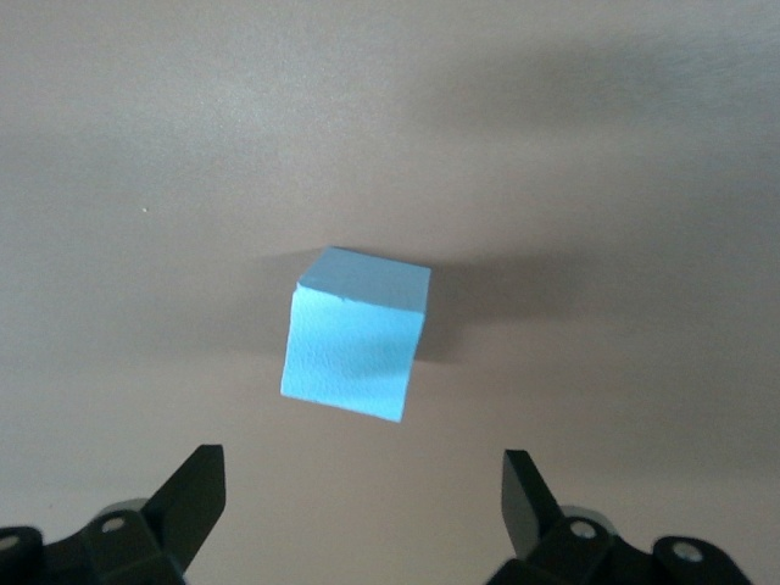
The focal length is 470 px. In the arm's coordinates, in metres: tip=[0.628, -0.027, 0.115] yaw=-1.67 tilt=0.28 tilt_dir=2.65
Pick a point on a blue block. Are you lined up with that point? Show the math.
Blue block: at (357, 347)
Where the gripper would land: (385, 388)
Error right in the picture ≈ -0.012 m
Error up in the picture ≈ 0.021 m
Picture right, in the arm's axes = (cos(yaw), sin(yaw)) = (cos(-1.67), sin(-1.67)) = (-0.099, -0.995)
Picture up, in the arm's axes = (-sin(yaw), cos(yaw)) = (0.995, -0.099)
Move = error right × picture right + error up × picture up = -0.012 × (-0.099, -0.995) + 0.021 × (0.995, -0.099) = (0.022, 0.010) m
Goal = tip + move = (0.628, -0.027) + (0.022, 0.010) = (0.650, -0.017) m
Length of the move = √(0.022² + 0.010²) = 0.024 m
Lined up (within 0.02 m)? 0.024 ≥ 0.02, so no
